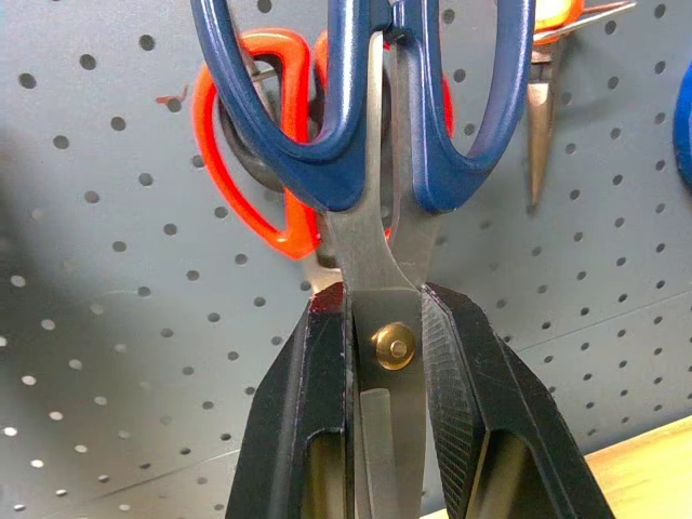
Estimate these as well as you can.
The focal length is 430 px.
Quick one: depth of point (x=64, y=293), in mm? About 212 mm.
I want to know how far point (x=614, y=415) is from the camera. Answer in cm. About 31 cm.
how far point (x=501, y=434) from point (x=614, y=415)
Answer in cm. About 31 cm.
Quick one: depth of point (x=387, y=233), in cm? About 9 cm.
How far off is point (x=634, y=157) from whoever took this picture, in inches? About 9 in.
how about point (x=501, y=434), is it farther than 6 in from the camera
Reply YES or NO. NO.
